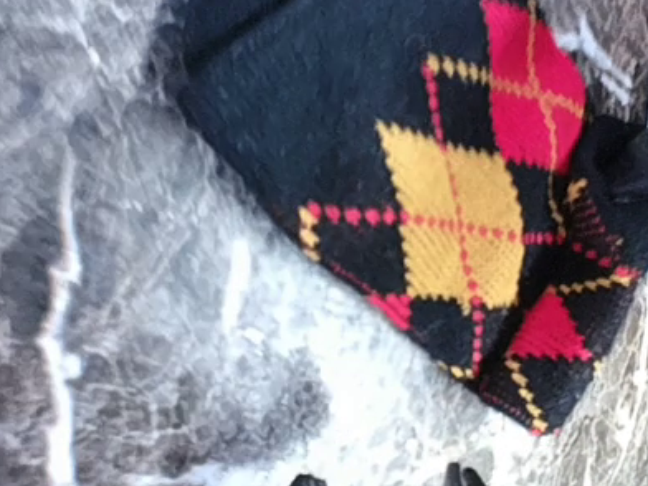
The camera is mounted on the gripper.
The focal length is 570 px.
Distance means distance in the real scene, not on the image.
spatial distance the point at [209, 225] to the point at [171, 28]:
4 cm
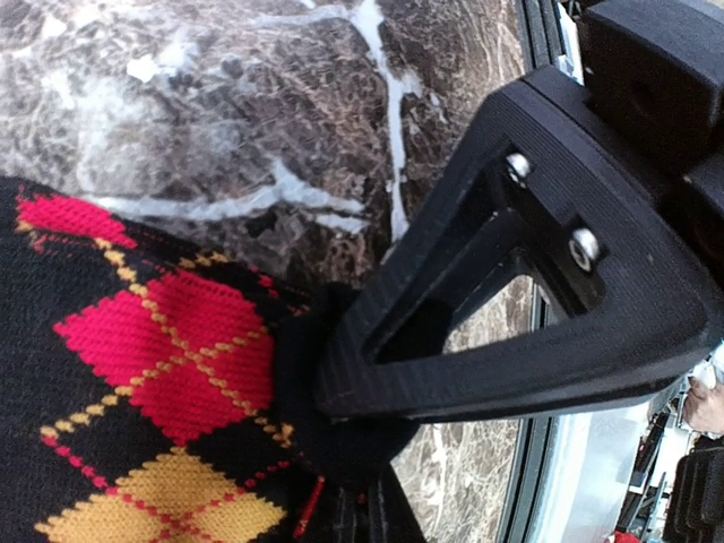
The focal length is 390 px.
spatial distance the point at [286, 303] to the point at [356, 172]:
5 cm
